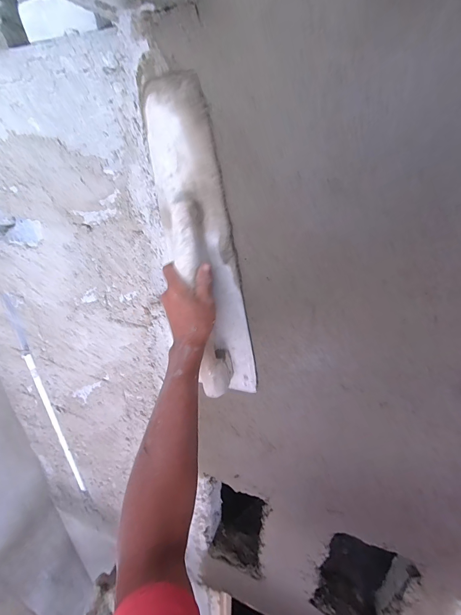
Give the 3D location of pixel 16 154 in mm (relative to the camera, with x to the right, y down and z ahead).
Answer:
(-411, -294, 567)

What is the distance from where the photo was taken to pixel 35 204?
0.604m

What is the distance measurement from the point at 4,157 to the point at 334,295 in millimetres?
675

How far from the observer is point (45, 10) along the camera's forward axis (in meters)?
0.413

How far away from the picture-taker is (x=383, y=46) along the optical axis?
284 mm

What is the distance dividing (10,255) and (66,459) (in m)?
0.842

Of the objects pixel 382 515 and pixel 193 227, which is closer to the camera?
pixel 193 227

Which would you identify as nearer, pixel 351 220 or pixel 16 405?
pixel 351 220

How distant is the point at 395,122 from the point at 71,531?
2000 mm

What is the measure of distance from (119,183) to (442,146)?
457 mm

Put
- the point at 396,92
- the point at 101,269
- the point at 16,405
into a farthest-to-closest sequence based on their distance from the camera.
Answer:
the point at 16,405 > the point at 101,269 > the point at 396,92

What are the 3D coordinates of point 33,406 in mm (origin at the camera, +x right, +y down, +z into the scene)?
(-693, 349, 1035)

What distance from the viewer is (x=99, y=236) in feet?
1.874

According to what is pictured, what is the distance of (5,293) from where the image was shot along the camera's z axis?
0.794 m

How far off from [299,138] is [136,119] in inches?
9.34

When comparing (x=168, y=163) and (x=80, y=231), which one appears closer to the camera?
(x=168, y=163)

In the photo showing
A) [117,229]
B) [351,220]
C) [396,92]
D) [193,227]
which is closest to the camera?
[396,92]

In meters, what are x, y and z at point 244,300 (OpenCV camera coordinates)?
(0.022, -0.012, 0.467)

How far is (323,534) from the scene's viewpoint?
685 mm

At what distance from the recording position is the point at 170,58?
1.173 ft

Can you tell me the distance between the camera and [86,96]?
1.492 feet

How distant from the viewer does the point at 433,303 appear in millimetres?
364

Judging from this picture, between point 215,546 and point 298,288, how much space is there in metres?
0.999
